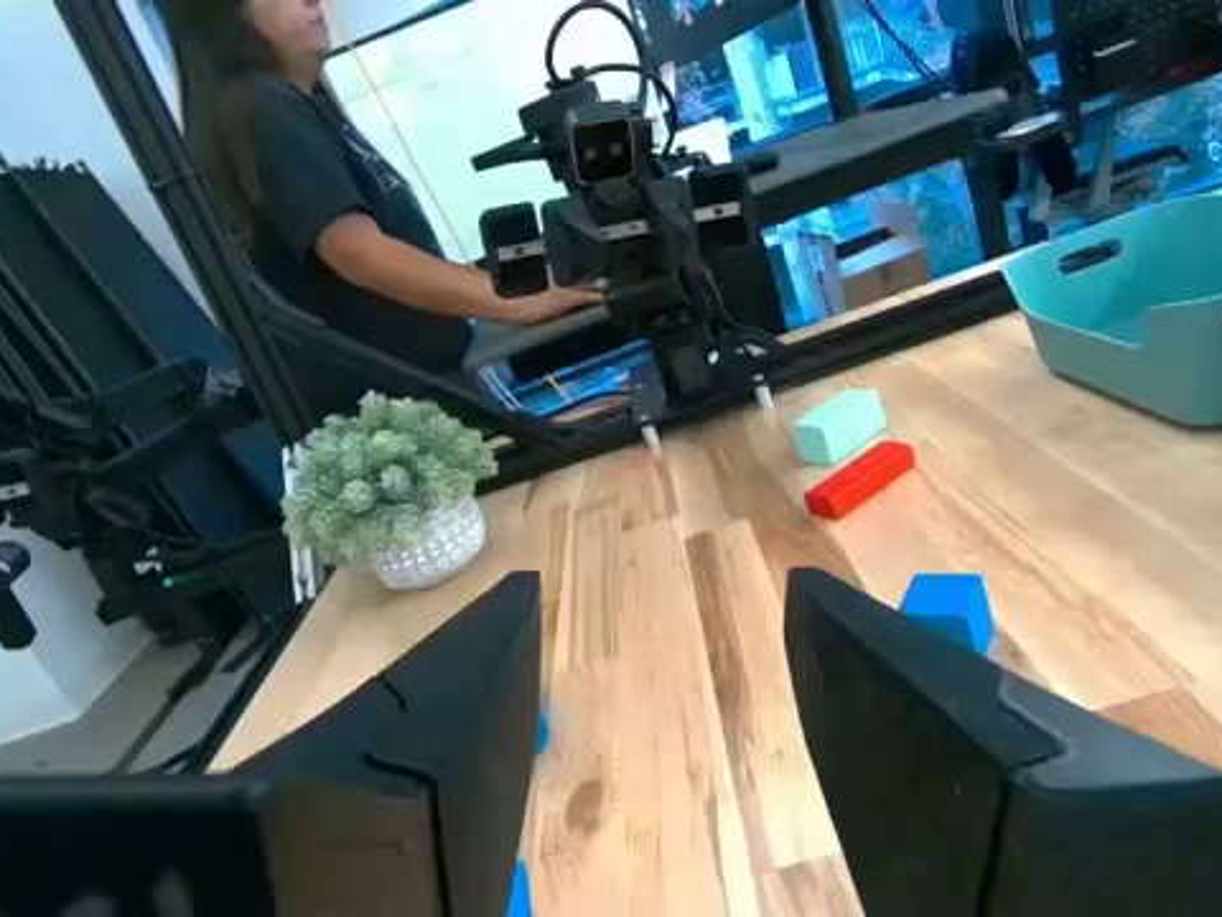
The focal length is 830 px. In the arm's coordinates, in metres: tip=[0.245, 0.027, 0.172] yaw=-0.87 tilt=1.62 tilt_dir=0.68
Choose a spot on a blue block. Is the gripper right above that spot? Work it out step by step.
Blue block: pixel (945, 599)
Where the gripper would land: below the picture
Offset right in the picture ≈ 0.092 m
Offset up in the picture ≈ 0.218 m
Picture right, in the arm's axes = (cos(yaw), sin(yaw)) = (cos(-0.87), sin(-0.87)) = (0.645, -0.764)
Picture up, in the arm's axes = (-sin(yaw), cos(yaw)) = (0.764, 0.645)
Move = offset right × picture right + offset up × picture up = 0.092 × (0.645, -0.764) + 0.218 × (0.764, 0.645) = (0.226, 0.070) m
New position = tip + move = (0.245, 0.027) + (0.226, 0.070) = (0.471, 0.097) m
Distance to move = √(0.226² + 0.070²) = 0.237 m
Lined up (within 0.02 m)? 0.237 ≥ 0.02, so no
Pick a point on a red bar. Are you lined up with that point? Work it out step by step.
Red bar: pixel (882, 462)
Where the gripper would land: below the picture
Offset right in the picture ≈ 0.124 m
Offset up in the picture ≈ 0.398 m
Picture right, in the arm's axes = (cos(yaw), sin(yaw)) = (cos(-0.87), sin(-0.87)) = (0.645, -0.764)
Picture up, in the arm's axes = (-sin(yaw), cos(yaw)) = (0.764, 0.645)
Move = offset right × picture right + offset up × picture up = 0.124 × (0.645, -0.764) + 0.398 × (0.764, 0.645) = (0.384, 0.162) m
New position = tip + move = (0.245, 0.027) + (0.384, 0.162) = (0.629, 0.189) m
Distance to move = √(0.384² + 0.162²) = 0.417 m
Lined up (within 0.02 m)? 0.417 ≥ 0.02, so no
